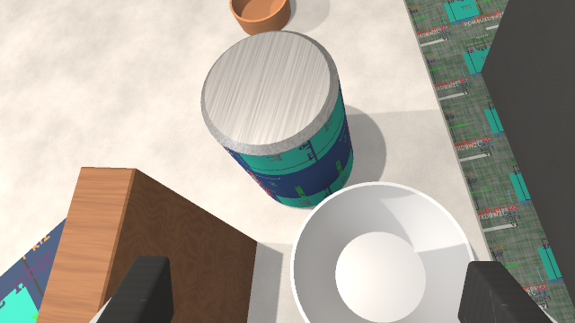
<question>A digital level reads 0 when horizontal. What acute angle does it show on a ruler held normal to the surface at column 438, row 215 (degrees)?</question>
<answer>roughly 20 deg</answer>
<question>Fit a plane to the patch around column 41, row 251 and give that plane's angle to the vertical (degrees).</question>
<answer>roughly 90 deg</answer>
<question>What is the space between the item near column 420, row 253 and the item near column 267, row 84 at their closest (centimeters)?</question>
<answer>roughly 1.1 cm</answer>
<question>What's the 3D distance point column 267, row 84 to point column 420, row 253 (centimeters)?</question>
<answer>roughly 14.7 cm</answer>
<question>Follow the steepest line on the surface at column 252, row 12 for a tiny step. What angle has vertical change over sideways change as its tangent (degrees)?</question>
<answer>roughly 0 deg</answer>
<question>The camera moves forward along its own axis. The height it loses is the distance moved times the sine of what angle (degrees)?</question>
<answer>roughly 66 deg</answer>
